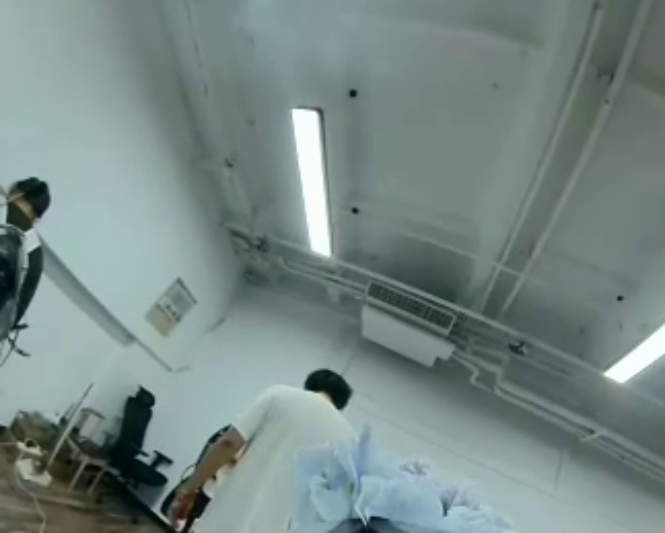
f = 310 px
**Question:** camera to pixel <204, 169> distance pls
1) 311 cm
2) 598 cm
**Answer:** 1) 311 cm

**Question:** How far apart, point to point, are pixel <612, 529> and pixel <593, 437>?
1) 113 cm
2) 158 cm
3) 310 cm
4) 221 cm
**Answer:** 1) 113 cm

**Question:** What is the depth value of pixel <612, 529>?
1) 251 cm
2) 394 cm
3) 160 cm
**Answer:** 3) 160 cm

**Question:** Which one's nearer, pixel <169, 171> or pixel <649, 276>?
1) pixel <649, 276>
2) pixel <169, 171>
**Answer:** 1) pixel <649, 276>

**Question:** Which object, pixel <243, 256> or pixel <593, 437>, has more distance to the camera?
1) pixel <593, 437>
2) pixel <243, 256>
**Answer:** 2) pixel <243, 256>

